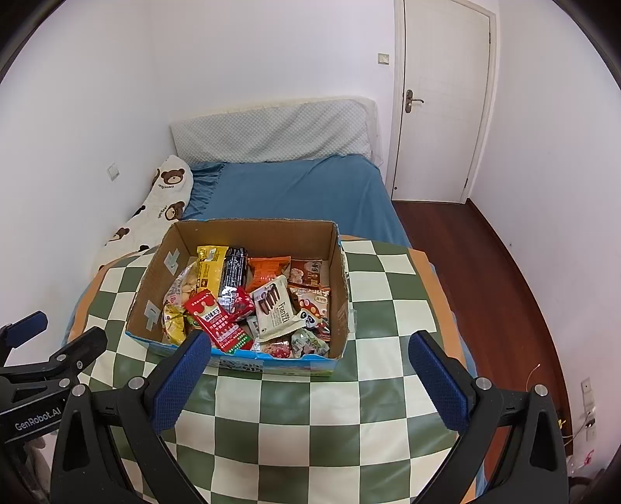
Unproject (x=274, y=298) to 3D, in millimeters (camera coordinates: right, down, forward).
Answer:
(-58, 60, 412)

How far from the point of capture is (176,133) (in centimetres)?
151.5

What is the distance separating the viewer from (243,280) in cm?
46.1

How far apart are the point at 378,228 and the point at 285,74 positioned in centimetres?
127.1

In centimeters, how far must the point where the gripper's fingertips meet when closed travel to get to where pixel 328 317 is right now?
32.7

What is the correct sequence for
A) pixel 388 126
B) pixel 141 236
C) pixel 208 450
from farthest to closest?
pixel 388 126, pixel 141 236, pixel 208 450

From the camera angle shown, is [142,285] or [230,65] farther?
[230,65]

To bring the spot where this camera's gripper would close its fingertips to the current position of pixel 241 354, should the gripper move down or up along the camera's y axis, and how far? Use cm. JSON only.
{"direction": "down", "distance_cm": 8.4}

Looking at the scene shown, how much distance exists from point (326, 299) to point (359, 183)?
3.752 ft

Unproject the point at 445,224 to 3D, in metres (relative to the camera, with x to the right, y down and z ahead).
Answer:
(1.201, -0.341, 1.824)

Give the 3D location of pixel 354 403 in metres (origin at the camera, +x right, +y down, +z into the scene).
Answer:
(0.081, 0.242, 0.358)

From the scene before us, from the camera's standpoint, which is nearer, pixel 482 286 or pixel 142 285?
pixel 142 285

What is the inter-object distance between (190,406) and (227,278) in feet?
0.870

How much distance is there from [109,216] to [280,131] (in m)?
1.284

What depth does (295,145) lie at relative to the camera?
1.615m

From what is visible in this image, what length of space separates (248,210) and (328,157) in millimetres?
778

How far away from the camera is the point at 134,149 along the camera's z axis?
1.149 m

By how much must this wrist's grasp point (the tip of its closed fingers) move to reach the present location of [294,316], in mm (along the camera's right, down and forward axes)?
(-23, 48, 245)

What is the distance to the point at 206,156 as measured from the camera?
1.667 meters

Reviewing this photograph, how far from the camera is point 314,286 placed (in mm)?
467

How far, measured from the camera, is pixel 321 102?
4.586ft

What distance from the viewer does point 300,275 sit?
0.478m

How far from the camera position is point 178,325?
360mm

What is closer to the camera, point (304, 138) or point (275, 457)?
point (275, 457)

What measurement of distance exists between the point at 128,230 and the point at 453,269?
2152 mm

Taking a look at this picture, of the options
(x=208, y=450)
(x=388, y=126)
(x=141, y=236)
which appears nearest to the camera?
(x=208, y=450)

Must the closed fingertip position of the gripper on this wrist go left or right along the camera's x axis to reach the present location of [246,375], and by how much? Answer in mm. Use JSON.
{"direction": "left", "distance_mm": 110}
